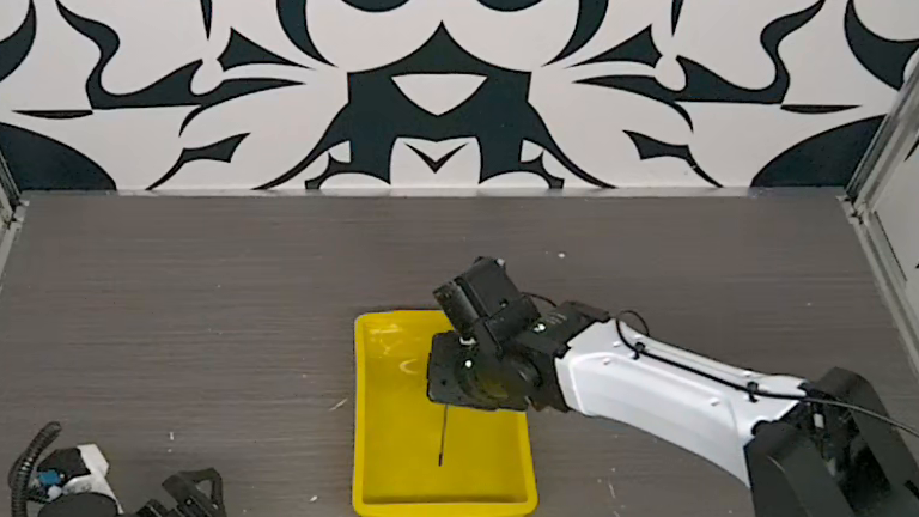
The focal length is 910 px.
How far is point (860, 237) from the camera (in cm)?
123.4
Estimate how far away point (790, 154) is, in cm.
123.7
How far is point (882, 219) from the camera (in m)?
1.267
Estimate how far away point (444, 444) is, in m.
0.924
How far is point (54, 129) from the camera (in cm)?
119.1
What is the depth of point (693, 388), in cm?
59.6
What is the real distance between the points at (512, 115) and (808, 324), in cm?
45.4
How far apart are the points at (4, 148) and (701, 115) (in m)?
0.929
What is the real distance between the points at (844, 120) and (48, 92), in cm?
103.4
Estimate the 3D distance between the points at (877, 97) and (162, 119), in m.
0.923
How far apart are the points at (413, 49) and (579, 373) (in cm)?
58.4
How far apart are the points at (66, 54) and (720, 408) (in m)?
0.892
